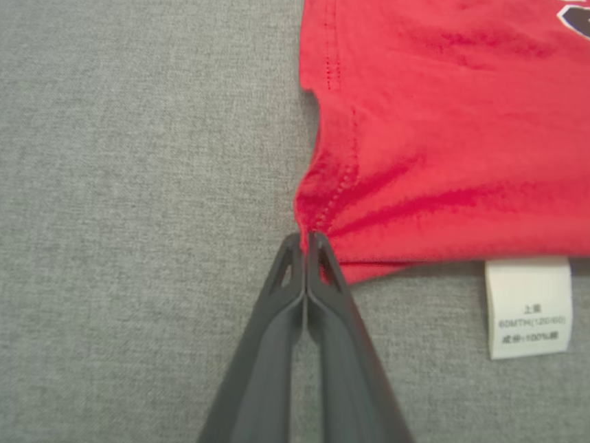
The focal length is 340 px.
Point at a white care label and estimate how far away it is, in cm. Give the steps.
Location: (529, 305)
Edge pixels: (526, 258), (532, 356)
Apparent span = sqrt((532 - 526)^2 + (356 - 258)^2) = 98 px
Real span: about 3.1 cm
Depth = focal length * real span / apparent span = 340 * 3.1 / 98 = 10.8 cm
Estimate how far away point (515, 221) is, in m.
0.117
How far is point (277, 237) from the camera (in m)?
0.114
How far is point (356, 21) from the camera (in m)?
0.160
